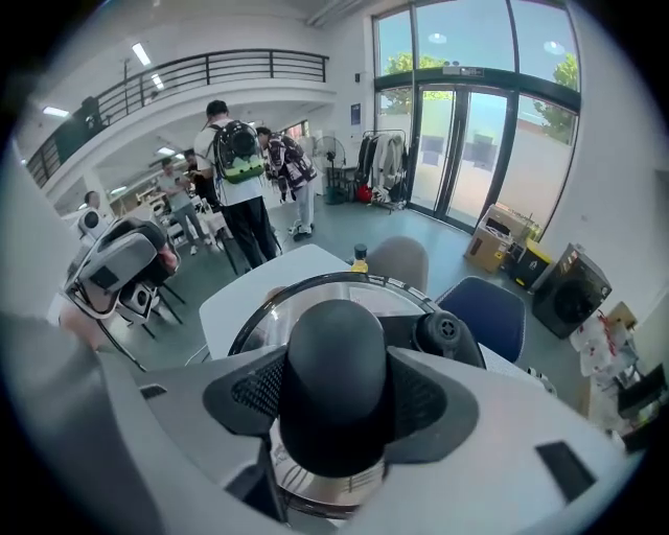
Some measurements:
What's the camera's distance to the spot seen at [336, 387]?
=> Approximately 0.06 meters.
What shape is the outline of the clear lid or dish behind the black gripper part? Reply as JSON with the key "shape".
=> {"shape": "round"}
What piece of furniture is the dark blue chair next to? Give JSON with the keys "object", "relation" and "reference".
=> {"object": "dark blue chair", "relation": "next to", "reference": "white table"}
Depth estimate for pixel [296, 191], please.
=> Approximately 2.00 meters.
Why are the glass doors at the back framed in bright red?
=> The glass doors aren't framed in bright red; their frames are dark.
